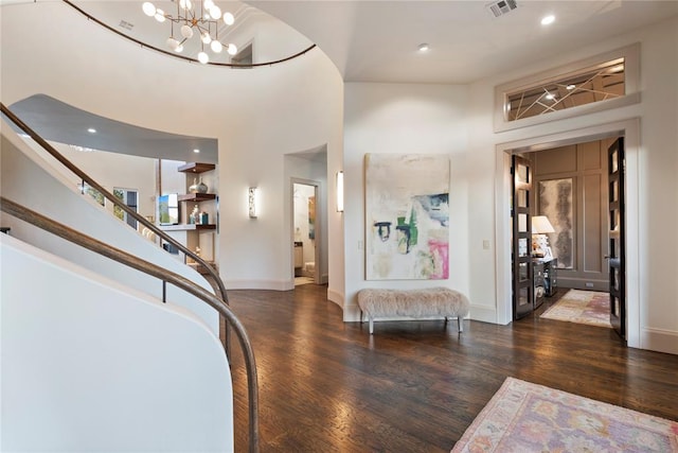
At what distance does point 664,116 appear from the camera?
10.1ft

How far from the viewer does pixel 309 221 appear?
8727mm

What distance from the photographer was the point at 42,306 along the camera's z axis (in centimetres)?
110

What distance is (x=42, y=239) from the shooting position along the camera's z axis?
7.26ft

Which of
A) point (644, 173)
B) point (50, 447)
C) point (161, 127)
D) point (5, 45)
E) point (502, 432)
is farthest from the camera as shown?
point (161, 127)

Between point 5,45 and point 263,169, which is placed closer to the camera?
point 5,45

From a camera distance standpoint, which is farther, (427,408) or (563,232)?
(563,232)

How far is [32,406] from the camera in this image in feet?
3.70

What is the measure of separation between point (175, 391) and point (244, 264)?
17.8 ft

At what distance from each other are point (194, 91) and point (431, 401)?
271 inches

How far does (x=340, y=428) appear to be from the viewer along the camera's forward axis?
1965 millimetres

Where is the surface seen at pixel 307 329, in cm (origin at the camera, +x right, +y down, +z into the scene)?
(-41, 135, 391)

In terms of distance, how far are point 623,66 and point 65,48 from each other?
25.7ft

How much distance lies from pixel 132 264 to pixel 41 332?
15.0 inches

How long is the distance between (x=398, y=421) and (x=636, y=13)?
4.37 metres

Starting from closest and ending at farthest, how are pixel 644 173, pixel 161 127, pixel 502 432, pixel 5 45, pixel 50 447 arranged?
pixel 50 447 → pixel 502 432 → pixel 644 173 → pixel 5 45 → pixel 161 127

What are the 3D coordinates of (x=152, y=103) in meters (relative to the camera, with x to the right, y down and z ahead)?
(-3.62, -2.38, 5.78)

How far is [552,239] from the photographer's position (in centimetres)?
680

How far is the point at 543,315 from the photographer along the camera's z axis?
4.50m

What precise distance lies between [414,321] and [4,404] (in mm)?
3909

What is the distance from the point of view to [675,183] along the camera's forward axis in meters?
3.03

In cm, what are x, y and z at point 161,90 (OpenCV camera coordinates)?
(-351, -268, 590)

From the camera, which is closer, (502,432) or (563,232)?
(502,432)
